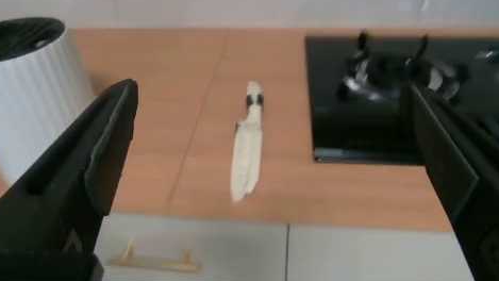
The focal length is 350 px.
In this image, is the knife narrower than 2 cm?
no
ok so the holder and the knife, which one is further away from the camera in this shot
Reply in plain English.
It would be the knife.
